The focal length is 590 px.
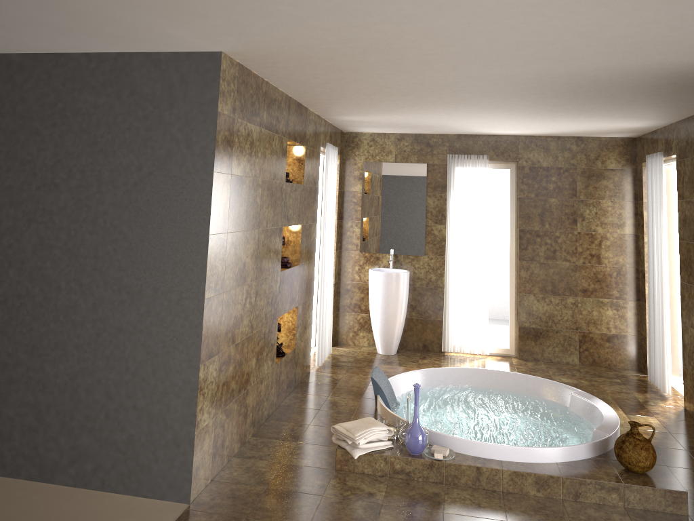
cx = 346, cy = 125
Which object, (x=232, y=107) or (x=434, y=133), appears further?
(x=434, y=133)

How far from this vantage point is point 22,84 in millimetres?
3699

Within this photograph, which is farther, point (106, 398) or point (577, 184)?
point (577, 184)

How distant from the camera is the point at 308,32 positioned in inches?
119

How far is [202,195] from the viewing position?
3.38 m

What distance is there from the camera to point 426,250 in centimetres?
682

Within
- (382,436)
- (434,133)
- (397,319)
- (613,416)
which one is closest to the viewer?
(382,436)

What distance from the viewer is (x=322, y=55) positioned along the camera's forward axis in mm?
3488

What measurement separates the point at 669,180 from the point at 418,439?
4181 millimetres

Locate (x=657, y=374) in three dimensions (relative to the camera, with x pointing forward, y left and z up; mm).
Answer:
(5612, -2971, -2379)

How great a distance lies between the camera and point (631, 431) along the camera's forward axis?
353 cm

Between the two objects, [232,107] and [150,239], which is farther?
[232,107]

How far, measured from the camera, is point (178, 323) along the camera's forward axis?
130 inches

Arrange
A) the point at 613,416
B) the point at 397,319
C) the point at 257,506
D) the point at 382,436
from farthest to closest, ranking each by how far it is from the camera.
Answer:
the point at 397,319
the point at 613,416
the point at 382,436
the point at 257,506

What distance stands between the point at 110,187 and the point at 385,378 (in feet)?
8.80

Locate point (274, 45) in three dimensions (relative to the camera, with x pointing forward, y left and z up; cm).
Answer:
(329, 40, 45)

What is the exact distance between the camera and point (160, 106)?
350 cm

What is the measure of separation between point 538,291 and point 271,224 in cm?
360

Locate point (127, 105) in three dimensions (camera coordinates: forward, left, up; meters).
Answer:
(3.54, 1.33, 0.12)

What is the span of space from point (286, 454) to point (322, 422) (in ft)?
2.04

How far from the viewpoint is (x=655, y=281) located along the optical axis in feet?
18.8

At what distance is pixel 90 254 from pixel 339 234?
3894 millimetres

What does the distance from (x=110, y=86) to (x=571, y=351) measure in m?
5.51
